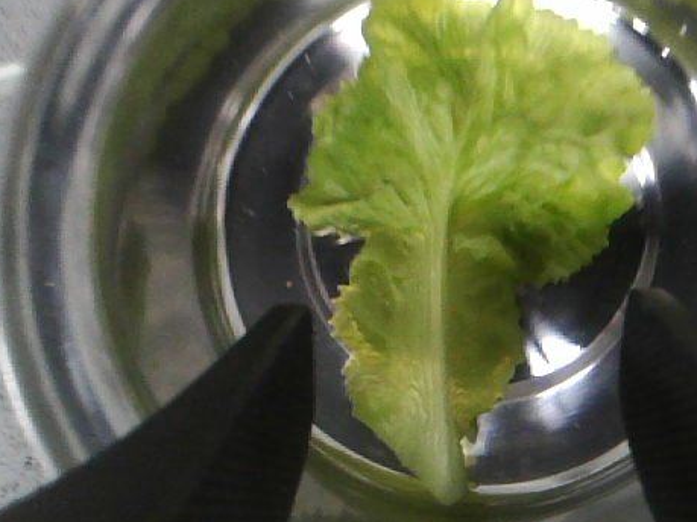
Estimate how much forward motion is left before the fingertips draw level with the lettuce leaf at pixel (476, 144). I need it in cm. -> 15.1 centimetres or so.
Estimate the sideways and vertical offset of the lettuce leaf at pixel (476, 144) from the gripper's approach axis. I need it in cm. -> Move the gripper 0.7 centimetres right and 2.2 centimetres down.
